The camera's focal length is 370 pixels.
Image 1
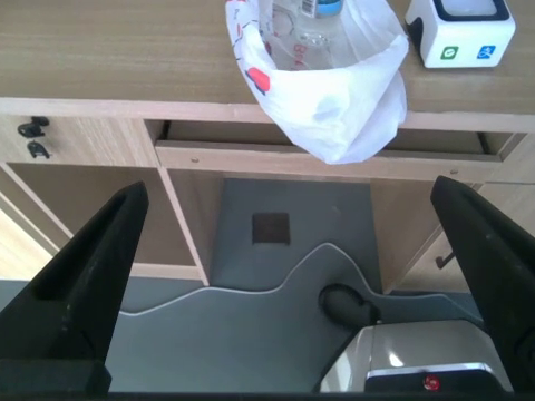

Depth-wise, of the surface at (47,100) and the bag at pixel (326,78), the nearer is the bag at pixel (326,78).
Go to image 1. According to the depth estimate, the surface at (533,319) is 3.3 inches from the camera.
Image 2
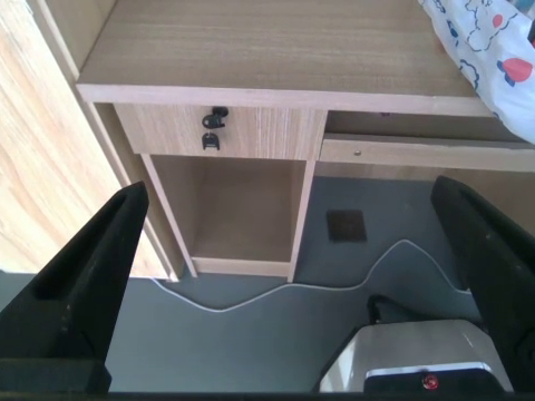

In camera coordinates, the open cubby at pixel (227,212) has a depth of 40.4 inches.
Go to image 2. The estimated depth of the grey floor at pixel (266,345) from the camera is 37.8 inches.
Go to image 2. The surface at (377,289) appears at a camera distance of 41.4 inches.
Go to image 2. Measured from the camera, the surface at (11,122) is 19.9 inches away.
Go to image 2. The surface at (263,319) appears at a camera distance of 39.2 inches.
